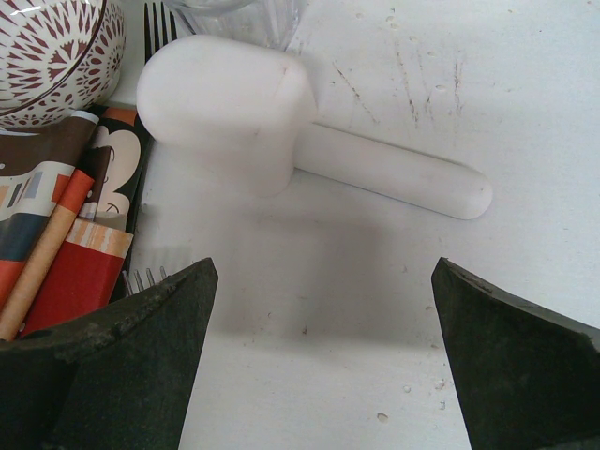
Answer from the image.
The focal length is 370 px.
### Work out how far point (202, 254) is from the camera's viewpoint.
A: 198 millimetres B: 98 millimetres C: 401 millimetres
A

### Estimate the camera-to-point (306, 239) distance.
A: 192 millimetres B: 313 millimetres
A

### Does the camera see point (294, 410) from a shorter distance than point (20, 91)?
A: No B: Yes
B

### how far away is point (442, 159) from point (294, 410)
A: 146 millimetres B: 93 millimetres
A

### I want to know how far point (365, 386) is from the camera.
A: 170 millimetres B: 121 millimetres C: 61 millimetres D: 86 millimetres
A

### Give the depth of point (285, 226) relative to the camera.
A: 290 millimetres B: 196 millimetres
B

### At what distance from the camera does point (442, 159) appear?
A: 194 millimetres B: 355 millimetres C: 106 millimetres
A

